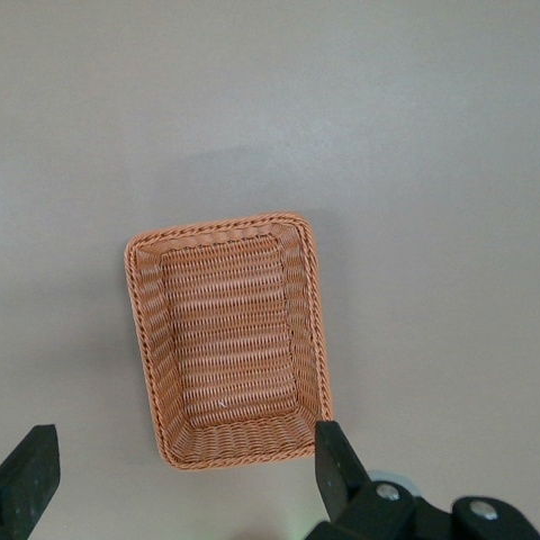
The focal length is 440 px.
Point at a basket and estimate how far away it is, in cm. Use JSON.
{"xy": [225, 291], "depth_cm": 62.7}
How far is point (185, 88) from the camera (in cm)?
58.1
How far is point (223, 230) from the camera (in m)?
0.580
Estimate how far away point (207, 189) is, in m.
0.603
